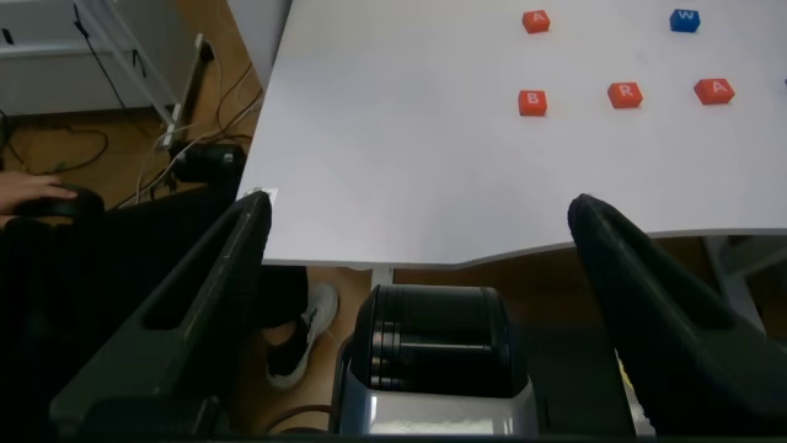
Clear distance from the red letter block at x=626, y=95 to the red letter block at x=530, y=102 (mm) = 85
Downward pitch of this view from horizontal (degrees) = 60
